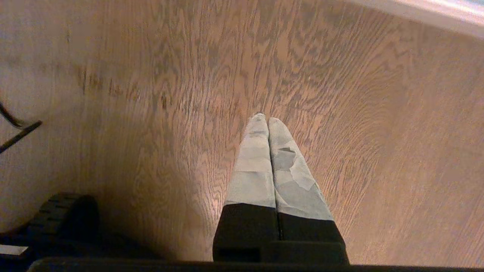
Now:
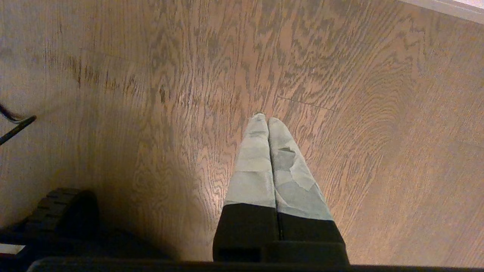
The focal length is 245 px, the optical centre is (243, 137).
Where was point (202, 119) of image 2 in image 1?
[202, 125]
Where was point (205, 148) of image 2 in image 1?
[204, 153]
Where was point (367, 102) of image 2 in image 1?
[361, 109]
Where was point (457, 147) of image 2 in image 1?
[449, 151]
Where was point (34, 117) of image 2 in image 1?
[39, 123]
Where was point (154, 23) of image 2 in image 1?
[157, 33]
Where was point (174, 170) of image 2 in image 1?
[174, 175]
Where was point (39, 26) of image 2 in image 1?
[47, 36]
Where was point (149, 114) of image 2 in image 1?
[150, 120]
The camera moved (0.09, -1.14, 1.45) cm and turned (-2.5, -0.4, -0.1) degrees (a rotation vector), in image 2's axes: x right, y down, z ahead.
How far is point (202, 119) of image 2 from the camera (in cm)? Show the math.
Match in image 1: (202, 125)
Lens distortion: small
Without the rotation = (202, 125) rotated by (2.5, 0.4, 0.1) degrees = (204, 114)
Disparity in y = 114 - 119 = -5 px, too small to triangulate
Depth ≈ 47.9 cm
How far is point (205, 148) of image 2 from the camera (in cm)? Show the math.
Match in image 1: (204, 153)
Lens distortion: small
Without the rotation = (204, 153) rotated by (2.5, 0.4, 0.1) degrees = (206, 142)
Disparity in y = 142 - 148 = -6 px, too small to triangulate
Depth ≈ 49.8 cm
